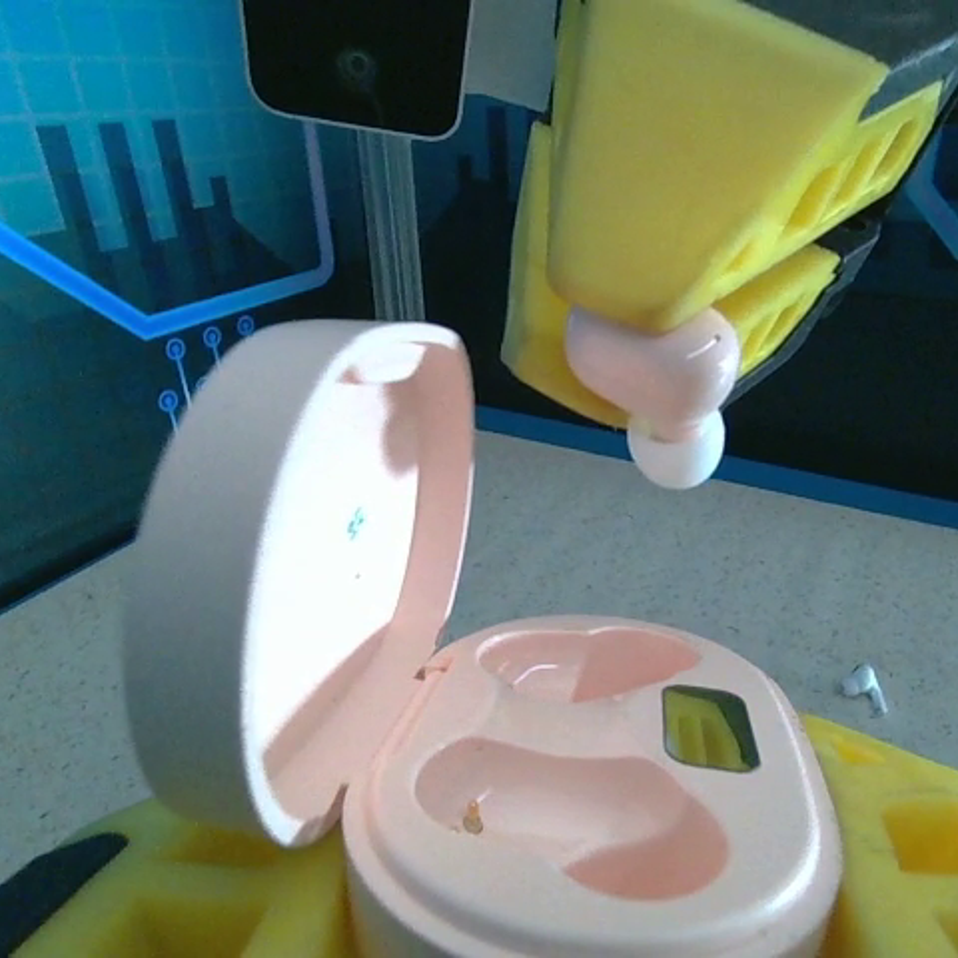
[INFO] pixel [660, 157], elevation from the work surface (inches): 12.4
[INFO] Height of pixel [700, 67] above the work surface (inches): 12.8
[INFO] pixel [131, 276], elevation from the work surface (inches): 7.4
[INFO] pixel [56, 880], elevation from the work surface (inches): 10.7
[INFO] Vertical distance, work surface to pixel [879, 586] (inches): 0.0
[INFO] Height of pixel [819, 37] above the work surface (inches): 12.9
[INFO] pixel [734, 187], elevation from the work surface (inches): 12.3
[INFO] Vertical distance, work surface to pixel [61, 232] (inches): 9.0
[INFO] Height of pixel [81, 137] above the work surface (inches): 11.3
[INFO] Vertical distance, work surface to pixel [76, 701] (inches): 0.0
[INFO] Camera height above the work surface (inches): 12.7
